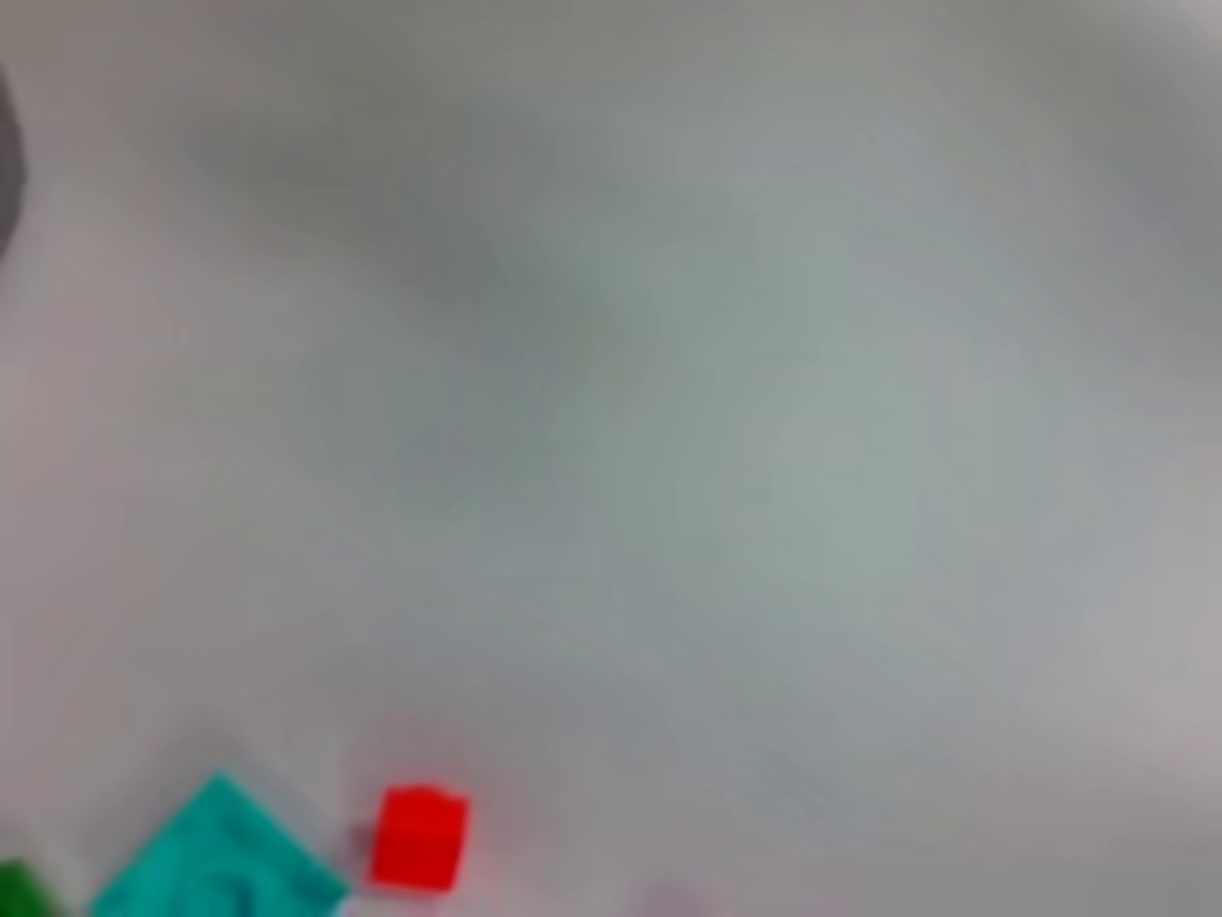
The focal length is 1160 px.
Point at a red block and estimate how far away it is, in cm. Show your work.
Position in the image: (421, 837)
Opposite edges: (373, 833), (465, 844)
Size in pixels = sqrt((465 - 373)**2 + (844 - 833)**2) = 93 px
Actual size ~ 1.6 cm
Depth = focal length * actual size / size in pixels = 1160 * 1.6 / 93 = 20.0 cm
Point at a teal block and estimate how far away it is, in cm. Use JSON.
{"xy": [218, 864], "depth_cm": 20.5}
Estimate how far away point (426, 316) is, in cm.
25.9
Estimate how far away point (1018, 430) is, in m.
0.279
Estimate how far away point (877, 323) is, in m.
0.282
